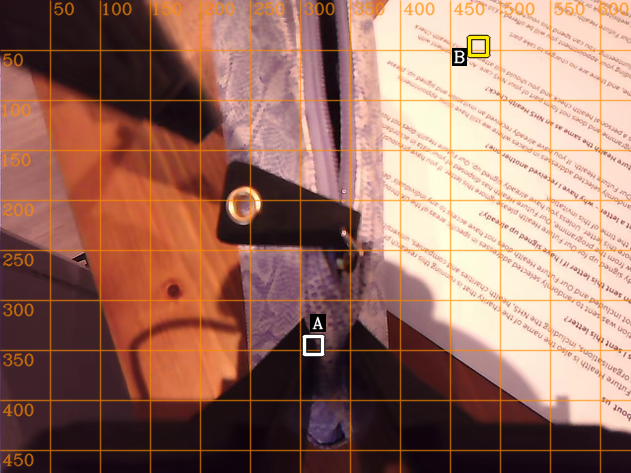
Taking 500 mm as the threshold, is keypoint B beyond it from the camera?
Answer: No
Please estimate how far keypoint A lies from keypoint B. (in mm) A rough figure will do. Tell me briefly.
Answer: About 185 mm apart.
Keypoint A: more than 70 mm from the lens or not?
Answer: Yes
